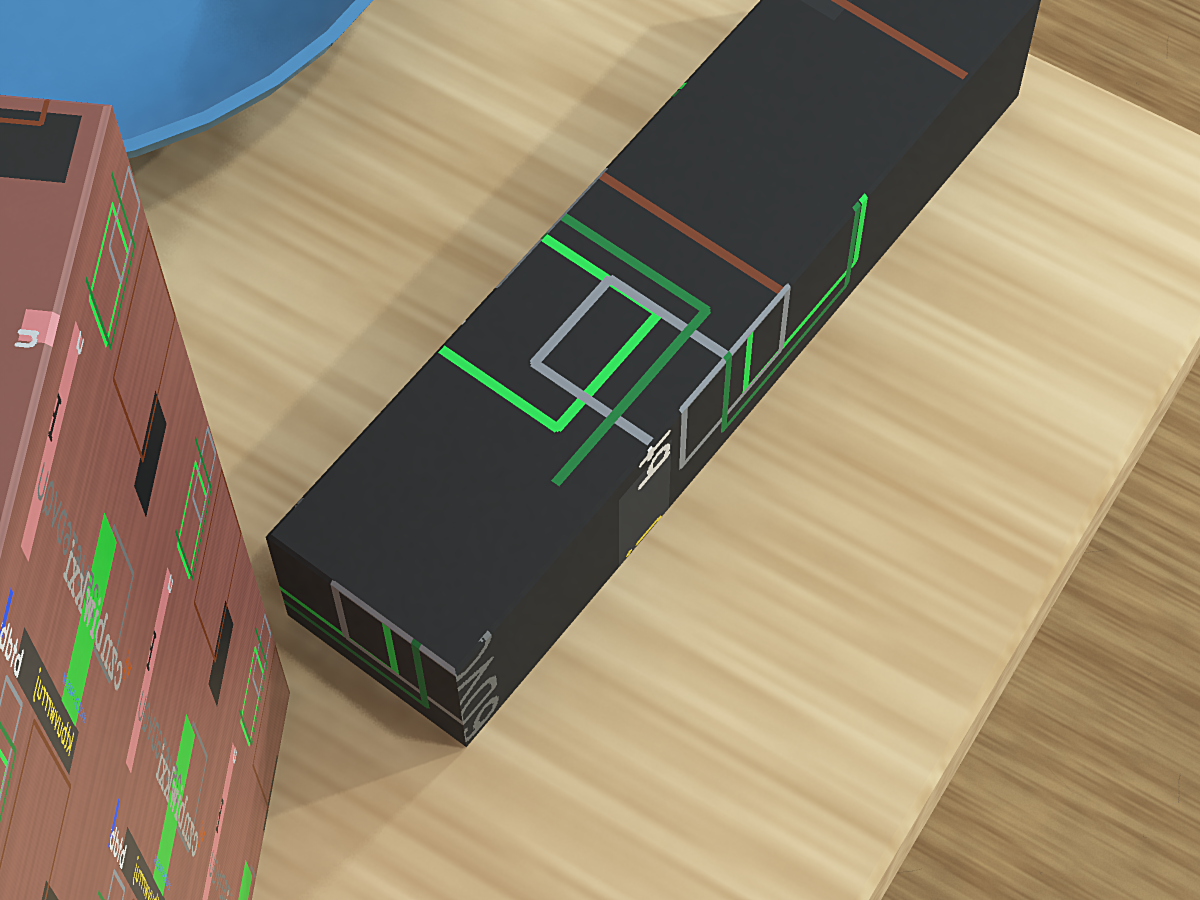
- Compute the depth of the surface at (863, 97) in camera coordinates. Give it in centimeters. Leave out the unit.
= 51.9
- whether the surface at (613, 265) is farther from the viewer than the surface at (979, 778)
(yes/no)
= no
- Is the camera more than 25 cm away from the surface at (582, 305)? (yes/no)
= yes
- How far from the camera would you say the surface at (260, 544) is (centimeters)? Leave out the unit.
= 51.5
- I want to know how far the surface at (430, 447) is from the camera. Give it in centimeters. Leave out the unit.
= 48.2
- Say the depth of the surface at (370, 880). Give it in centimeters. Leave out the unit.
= 48.2
